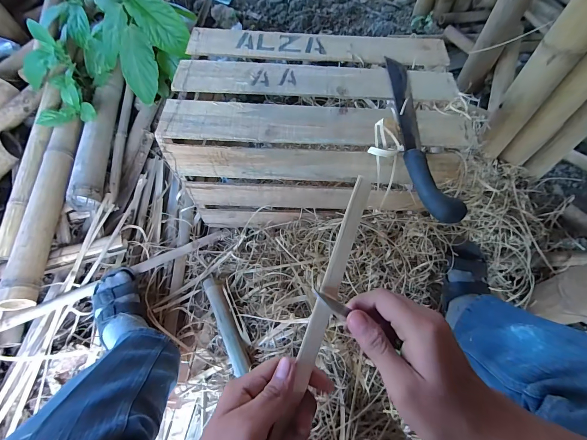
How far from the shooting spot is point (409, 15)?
1316 millimetres

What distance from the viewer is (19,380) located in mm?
609

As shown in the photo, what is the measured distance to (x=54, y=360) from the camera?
648 millimetres

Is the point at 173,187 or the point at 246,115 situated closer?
the point at 246,115

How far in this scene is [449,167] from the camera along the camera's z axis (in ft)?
1.78

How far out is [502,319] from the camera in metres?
0.49

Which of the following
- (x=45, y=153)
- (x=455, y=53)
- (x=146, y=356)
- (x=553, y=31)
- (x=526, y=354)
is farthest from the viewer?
(x=455, y=53)

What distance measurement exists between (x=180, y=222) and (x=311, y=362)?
0.69 m

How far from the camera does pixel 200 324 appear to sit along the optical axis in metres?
0.71

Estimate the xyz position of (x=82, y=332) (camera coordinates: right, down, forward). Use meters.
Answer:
(-0.537, 0.286, 0.715)

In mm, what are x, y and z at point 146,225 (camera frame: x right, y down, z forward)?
(-430, 17, 823)

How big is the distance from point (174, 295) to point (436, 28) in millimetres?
1470

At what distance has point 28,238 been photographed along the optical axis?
2.153ft

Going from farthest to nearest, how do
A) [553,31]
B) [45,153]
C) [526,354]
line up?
[45,153], [553,31], [526,354]

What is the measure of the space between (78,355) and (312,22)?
1520 millimetres

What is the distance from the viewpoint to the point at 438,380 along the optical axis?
0.19 m

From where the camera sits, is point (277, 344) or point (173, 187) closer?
point (277, 344)

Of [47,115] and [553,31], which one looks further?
[47,115]

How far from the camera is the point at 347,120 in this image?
0.54m

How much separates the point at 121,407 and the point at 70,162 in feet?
2.38

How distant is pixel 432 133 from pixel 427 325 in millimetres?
428

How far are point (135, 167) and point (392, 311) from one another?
0.95 meters

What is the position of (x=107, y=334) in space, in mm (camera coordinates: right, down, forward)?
(-409, 251, 619)
